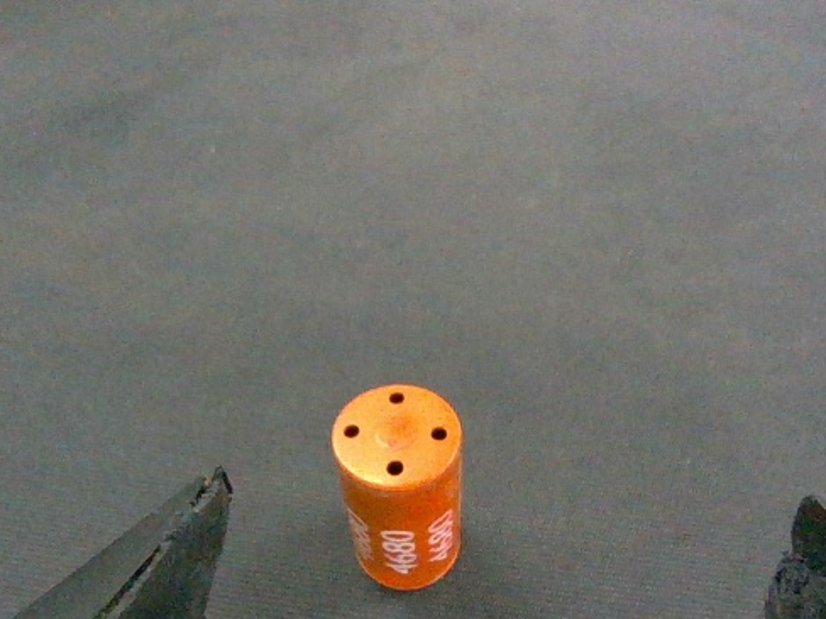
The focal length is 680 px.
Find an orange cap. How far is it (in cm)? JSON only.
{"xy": [398, 437], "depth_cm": 23.6}
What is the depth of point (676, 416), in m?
0.344
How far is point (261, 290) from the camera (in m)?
0.419
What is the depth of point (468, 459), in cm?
32.5
